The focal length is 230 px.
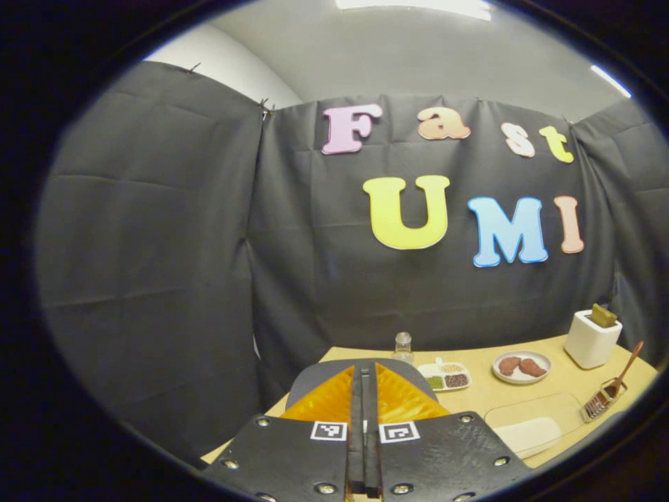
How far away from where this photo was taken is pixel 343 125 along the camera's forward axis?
0.91m

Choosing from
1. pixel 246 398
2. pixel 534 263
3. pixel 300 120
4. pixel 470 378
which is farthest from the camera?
pixel 300 120

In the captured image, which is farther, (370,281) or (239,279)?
(239,279)

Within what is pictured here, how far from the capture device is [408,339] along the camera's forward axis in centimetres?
48.7

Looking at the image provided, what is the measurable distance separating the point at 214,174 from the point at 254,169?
0.28 m

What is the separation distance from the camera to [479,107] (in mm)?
730

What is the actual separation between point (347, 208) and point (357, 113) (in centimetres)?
58.9

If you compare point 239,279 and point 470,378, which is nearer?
point 470,378

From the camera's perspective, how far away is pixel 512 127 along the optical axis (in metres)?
0.67

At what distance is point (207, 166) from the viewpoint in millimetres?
764

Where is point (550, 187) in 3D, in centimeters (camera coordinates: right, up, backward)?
(98.4, 35.0, -62.2)

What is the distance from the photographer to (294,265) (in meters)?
0.91

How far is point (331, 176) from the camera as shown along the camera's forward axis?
893 mm

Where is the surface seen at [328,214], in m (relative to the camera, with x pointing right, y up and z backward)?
(-0.026, 0.166, -0.881)

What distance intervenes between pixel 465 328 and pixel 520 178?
0.79 metres

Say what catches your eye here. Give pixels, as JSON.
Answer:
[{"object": "rice cooker", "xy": [310, 375]}, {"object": "wooden spoon", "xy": [624, 367]}, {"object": "table", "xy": [547, 390]}]

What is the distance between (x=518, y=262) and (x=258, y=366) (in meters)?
1.28

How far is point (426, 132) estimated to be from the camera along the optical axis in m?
0.80
